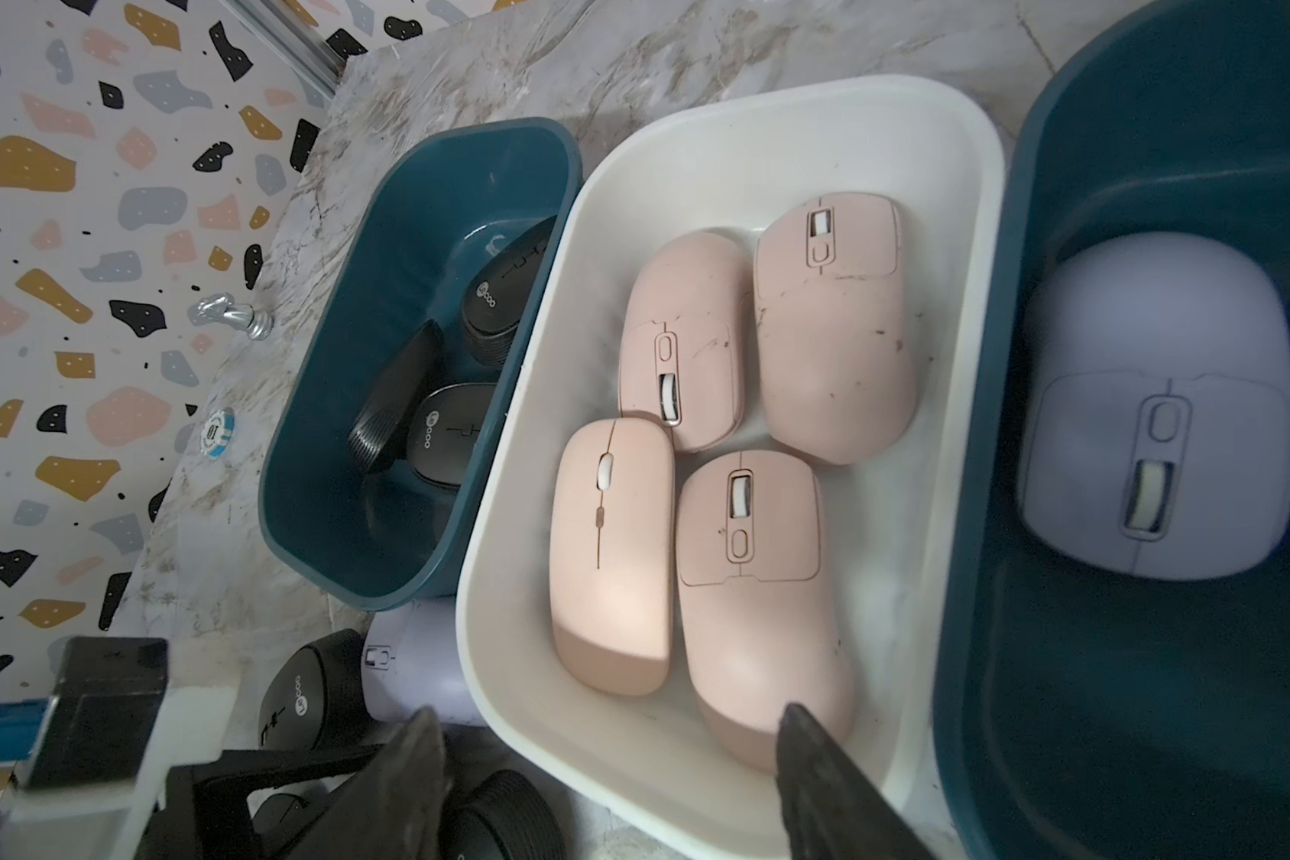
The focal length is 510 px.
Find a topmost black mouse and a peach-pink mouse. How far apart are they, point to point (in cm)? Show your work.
Topmost black mouse: at (497, 293), depth ≈ 29.2 cm
Peach-pink mouse: at (762, 637), depth ≈ 17.5 cm
Difference in the image plane ≈ 18.2 cm
Depth difference = 29.2 - 17.5 = 11.7 cm
Total distance = sqrt(difference in the image plane^2 + depth difference^2) = sqrt(18.2^2 + 11.7^2) = 21.6 cm
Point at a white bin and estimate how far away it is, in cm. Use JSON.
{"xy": [721, 166], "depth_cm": 23.3}
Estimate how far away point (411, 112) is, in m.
0.466
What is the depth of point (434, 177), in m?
0.329
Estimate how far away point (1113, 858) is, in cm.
14.5
